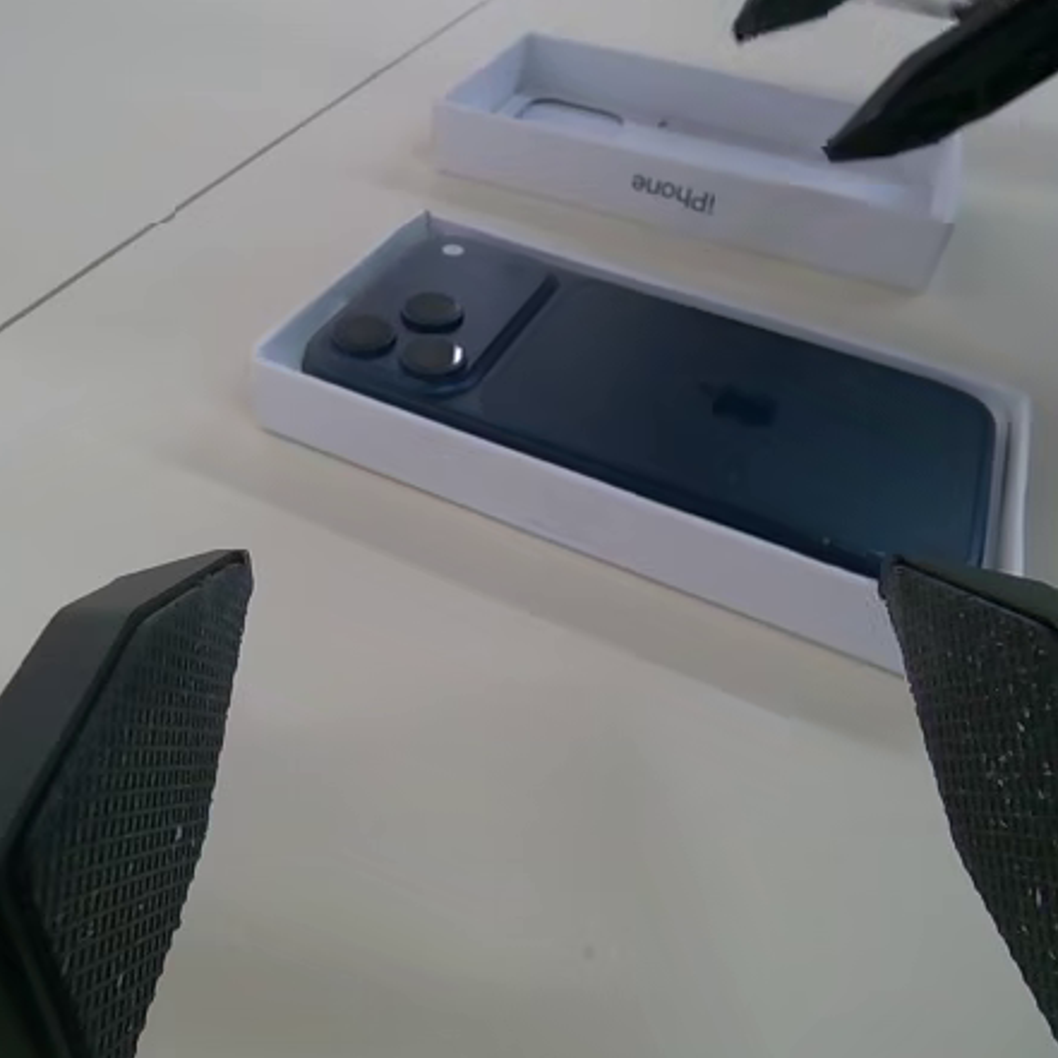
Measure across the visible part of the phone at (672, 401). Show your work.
Physical span ≈ 15.4 cm
Edge pixels: (354, 296), (989, 507)
Span in the image = √((989 − 354)² + (507 − 296)²) = 669 px
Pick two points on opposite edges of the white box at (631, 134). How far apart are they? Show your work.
Physical span ≈ 18.3 cm
Edge pixels: (454, 89), (954, 216)
Span in the image = √((954 − 454)² + (216 − 89)²) = 516 px
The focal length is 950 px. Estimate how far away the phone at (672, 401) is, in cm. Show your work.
Distance = focal length × physical span ÷ span in the image = 950 × 15.4 ÷ 669 = 21.9 cm
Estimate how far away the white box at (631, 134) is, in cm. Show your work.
Distance = focal length × physical span ÷ span in the image = 950 × 18.3 ÷ 516 = 33.7 cm
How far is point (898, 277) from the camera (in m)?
0.303
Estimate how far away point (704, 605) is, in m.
0.199
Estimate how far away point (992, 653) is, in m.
0.082
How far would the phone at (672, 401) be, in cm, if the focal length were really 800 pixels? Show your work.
Distance = focal length × physical span ÷ span in the image = 800 × 15.4 ÷ 669 = 18.4 cm
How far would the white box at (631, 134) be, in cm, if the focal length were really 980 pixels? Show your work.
Distance = focal length × physical span ÷ span in the image = 980 × 18.3 ÷ 516 = 34.8 cm
